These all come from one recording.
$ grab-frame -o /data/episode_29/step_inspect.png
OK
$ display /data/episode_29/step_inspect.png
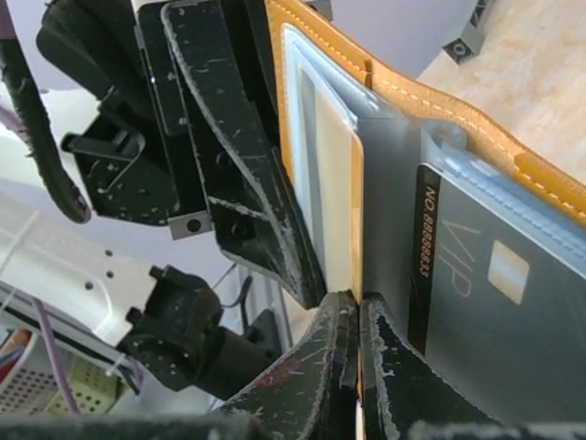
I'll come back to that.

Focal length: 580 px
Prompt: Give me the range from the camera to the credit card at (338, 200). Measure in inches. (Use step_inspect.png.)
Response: 5.9 inches.

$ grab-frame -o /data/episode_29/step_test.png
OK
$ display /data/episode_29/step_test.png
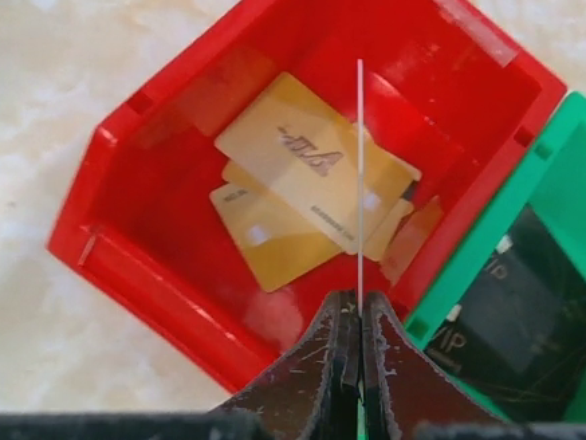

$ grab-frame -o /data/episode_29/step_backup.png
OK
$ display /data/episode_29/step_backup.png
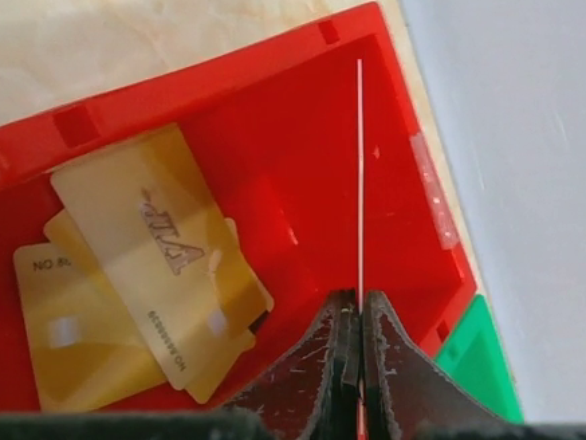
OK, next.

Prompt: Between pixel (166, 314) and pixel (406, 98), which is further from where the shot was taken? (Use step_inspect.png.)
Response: Pixel (166, 314).

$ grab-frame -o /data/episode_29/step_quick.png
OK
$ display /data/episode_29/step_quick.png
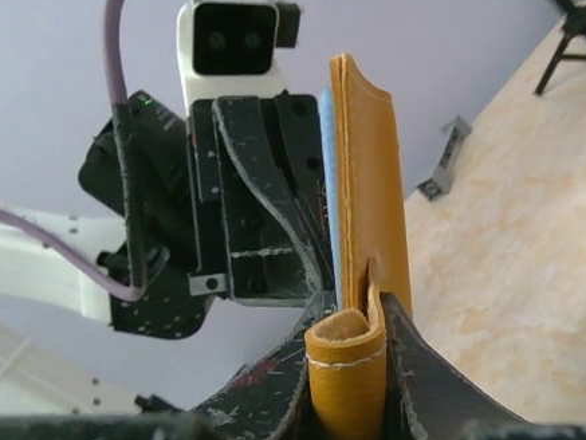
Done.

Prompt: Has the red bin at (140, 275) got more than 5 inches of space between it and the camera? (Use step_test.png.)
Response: Yes.

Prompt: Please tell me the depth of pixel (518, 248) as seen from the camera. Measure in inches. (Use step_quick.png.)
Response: 19.6 inches.

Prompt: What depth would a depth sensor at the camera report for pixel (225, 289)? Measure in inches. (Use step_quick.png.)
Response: 11.5 inches.

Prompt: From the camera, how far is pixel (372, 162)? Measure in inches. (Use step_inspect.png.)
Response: 5.0 inches.

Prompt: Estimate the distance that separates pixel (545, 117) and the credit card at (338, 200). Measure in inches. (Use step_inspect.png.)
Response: 14.9 inches.

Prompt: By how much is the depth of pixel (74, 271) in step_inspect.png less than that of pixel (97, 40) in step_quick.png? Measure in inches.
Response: 9.9 inches.

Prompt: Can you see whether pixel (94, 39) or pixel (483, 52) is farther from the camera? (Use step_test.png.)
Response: Pixel (94, 39).

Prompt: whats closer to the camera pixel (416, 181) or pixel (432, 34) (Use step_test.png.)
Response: Pixel (432, 34).

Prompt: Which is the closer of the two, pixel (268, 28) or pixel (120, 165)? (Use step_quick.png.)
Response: Pixel (268, 28).

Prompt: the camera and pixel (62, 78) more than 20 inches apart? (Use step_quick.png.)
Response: Yes.

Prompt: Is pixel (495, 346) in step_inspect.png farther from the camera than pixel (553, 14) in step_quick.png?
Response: No.

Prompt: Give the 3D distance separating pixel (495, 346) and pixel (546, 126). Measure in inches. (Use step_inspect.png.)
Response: 15.6 inches.

